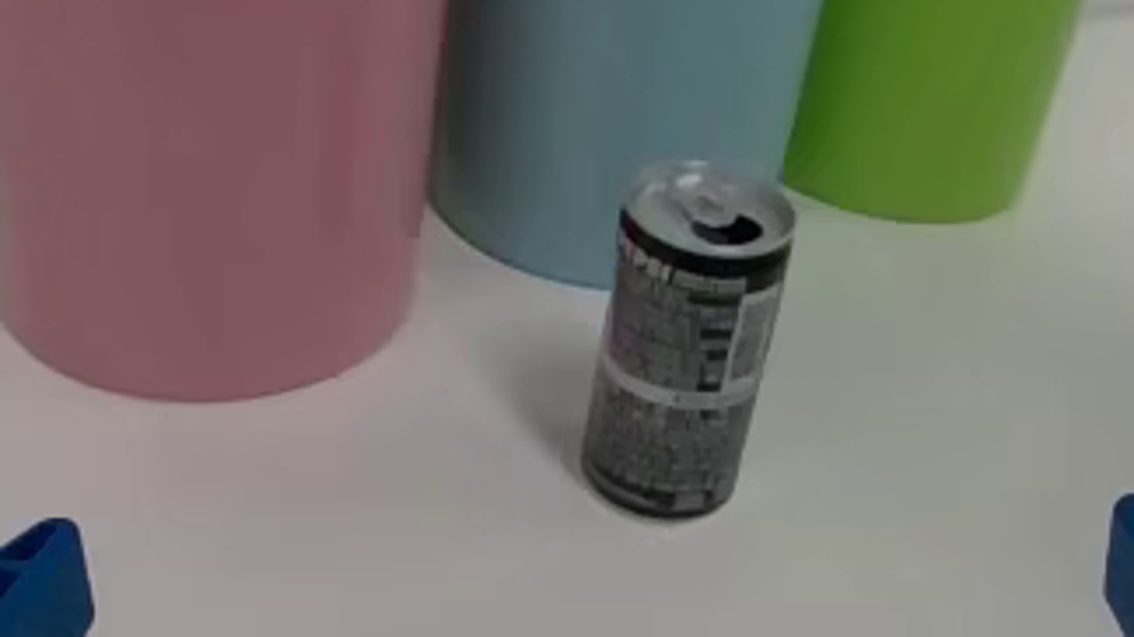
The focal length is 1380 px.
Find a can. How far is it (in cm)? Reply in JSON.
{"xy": [701, 274], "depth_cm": 39.3}
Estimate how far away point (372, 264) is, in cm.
47.4
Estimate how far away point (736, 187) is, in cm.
42.8
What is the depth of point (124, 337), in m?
0.446
